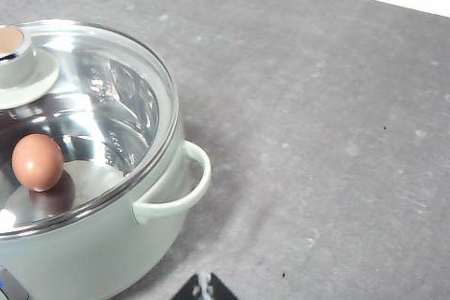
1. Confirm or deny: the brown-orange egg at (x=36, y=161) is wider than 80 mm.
no
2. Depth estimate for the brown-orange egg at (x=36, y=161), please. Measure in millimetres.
359 mm
